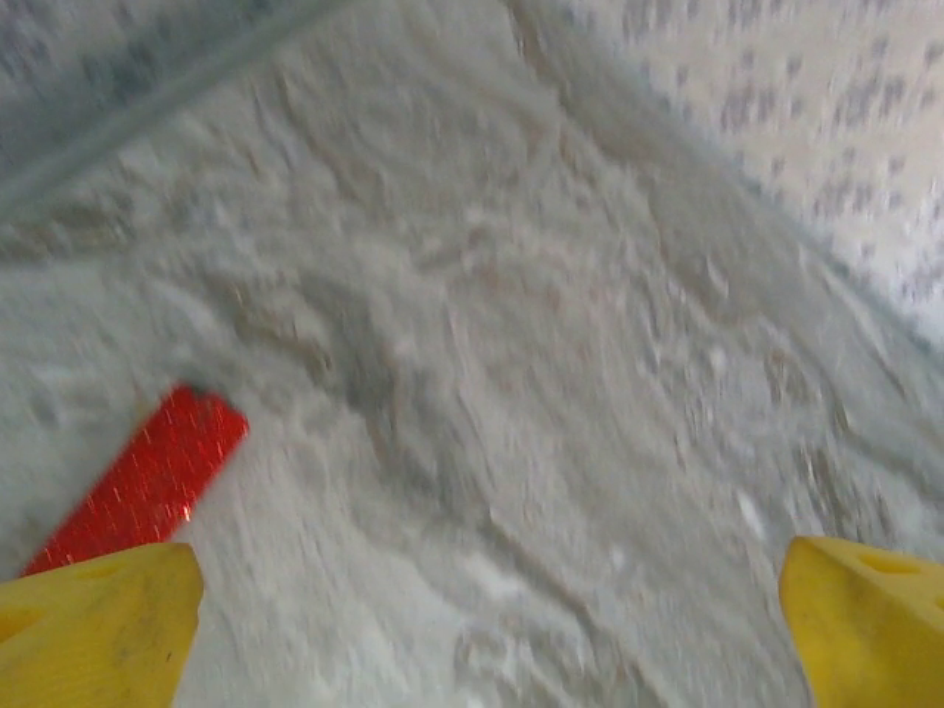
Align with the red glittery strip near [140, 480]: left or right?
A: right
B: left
B
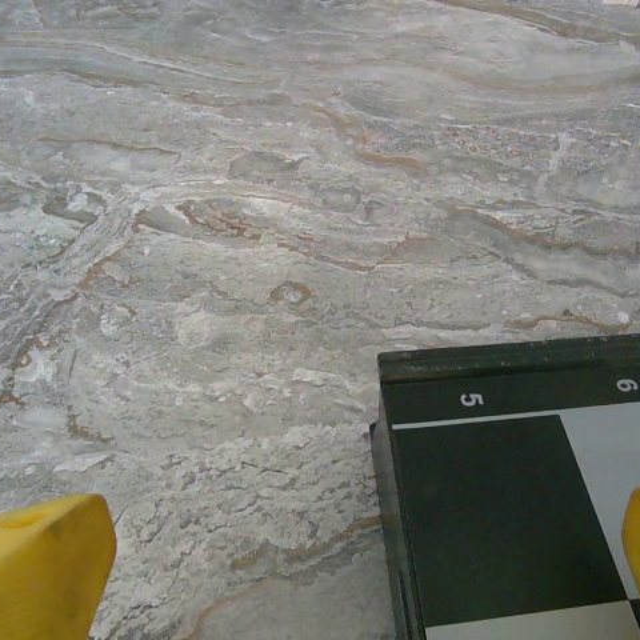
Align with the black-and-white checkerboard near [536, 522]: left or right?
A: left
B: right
B
